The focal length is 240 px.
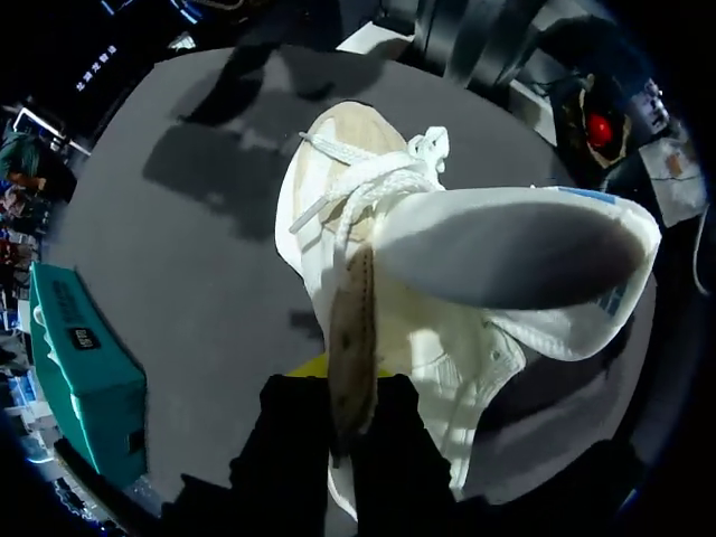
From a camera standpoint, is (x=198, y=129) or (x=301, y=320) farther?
(x=198, y=129)

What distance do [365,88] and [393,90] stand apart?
0.131 ft

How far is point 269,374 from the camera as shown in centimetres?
22.6

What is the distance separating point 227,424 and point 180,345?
116 millimetres

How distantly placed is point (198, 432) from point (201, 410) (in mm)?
47

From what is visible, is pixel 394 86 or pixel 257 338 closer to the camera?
pixel 257 338

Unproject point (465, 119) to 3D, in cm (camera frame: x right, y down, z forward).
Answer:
(16.4, -20.7, 25.5)

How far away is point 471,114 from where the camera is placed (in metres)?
0.256

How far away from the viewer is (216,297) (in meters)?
0.237

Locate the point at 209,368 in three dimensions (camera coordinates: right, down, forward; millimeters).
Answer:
(-165, 121, 227)

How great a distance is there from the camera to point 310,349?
0.745 feet

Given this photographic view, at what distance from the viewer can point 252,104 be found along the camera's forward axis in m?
0.271

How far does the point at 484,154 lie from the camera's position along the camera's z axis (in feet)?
0.811

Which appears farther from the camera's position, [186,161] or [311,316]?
[186,161]

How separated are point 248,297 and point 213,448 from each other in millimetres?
234

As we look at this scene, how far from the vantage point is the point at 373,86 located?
0.874 feet

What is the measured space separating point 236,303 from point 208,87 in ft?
1.325

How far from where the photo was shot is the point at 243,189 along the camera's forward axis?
25.2 cm

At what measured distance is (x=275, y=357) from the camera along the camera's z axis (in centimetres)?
22.7

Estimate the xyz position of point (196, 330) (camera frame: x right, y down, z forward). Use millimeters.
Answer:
(-182, 77, 233)

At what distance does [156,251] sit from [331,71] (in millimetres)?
373
